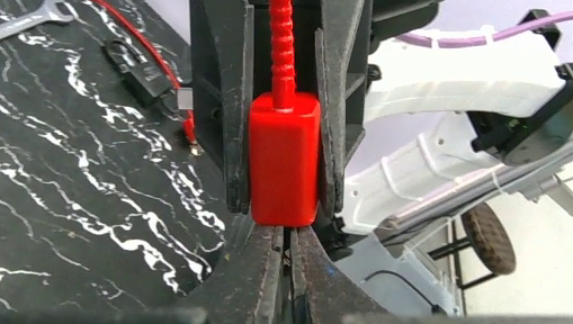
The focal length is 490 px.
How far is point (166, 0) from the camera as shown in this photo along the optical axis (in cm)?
79.8

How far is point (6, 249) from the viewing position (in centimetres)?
42.2

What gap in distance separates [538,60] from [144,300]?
42.8 centimetres

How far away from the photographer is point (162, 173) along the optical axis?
0.608 metres

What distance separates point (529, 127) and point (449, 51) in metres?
0.133

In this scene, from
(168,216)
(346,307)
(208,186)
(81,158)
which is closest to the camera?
(346,307)

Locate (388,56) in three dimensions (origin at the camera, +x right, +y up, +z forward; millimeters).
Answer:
(72, 74, 342)

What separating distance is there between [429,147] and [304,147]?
42.8 cm

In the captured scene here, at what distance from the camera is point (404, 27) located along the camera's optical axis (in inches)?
11.38

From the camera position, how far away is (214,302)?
0.268 feet

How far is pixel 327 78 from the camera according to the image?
0.486 feet

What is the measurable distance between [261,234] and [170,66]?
2.106ft

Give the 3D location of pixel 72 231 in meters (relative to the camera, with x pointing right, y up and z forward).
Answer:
(-0.209, -0.068, 0.477)

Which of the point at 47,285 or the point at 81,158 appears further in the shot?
the point at 81,158

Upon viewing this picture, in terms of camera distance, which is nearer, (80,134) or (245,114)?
(245,114)

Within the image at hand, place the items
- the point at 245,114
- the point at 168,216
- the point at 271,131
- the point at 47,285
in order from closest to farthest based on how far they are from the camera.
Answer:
the point at 271,131, the point at 245,114, the point at 47,285, the point at 168,216

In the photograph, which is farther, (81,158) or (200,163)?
(200,163)

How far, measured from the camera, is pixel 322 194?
140 millimetres

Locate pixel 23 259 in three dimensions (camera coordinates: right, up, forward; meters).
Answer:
(-0.232, -0.086, 0.429)

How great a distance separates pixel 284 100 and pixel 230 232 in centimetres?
53.1

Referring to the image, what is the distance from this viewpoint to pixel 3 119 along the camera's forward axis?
1.616 ft

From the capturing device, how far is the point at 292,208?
13.2 cm

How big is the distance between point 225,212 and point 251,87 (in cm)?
52.0
